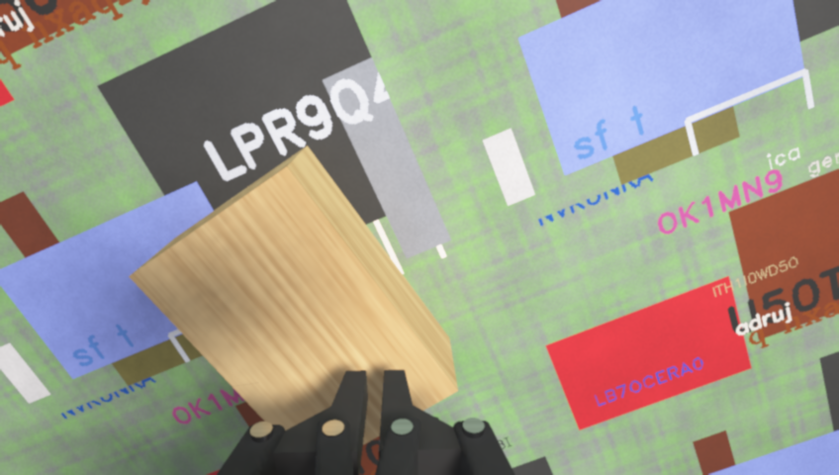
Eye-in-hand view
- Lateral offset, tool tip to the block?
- 20 mm to the left
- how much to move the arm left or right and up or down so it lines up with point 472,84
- 27 mm to the right, then 70 mm up
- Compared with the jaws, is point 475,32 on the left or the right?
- right
